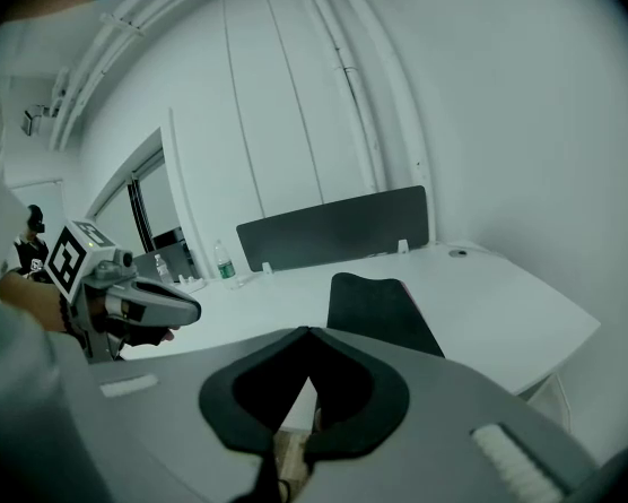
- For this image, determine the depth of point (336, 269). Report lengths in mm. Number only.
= 669
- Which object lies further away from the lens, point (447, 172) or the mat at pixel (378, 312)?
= point (447, 172)
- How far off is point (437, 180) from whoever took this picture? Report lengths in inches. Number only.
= 23.7
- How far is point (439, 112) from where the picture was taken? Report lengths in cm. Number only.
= 49.0
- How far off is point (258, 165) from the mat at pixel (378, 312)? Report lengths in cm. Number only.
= 79.4
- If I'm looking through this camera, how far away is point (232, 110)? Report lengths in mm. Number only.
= 660
